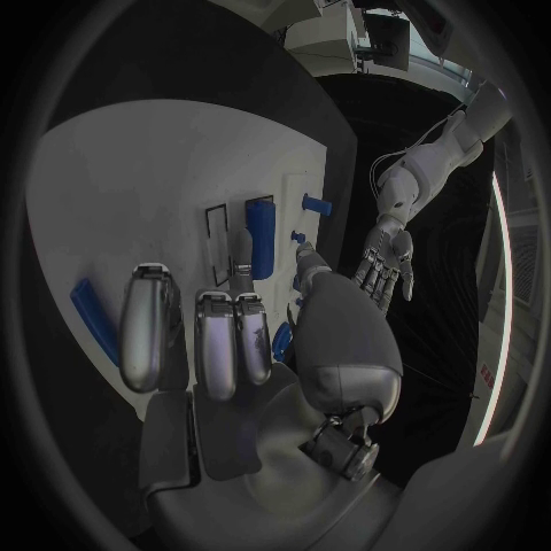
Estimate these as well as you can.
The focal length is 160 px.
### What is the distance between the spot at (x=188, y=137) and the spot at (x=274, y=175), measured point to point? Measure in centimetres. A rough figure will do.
11 centimeters

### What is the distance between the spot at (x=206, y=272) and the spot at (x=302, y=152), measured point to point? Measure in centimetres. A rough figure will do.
20 centimeters

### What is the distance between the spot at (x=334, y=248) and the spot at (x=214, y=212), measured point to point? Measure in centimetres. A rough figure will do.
52 centimeters

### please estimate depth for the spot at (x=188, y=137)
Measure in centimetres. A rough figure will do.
8 centimeters

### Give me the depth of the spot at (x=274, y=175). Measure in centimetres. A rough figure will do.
17 centimeters

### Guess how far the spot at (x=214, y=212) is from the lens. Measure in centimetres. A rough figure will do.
11 centimeters

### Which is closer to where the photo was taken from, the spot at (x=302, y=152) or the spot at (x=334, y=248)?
the spot at (x=302, y=152)

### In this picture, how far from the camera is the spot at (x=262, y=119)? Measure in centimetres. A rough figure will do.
13 centimeters

